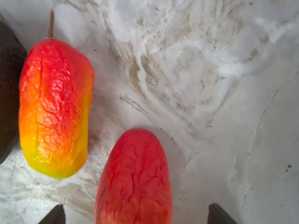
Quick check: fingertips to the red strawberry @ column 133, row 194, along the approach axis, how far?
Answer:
1.4 cm
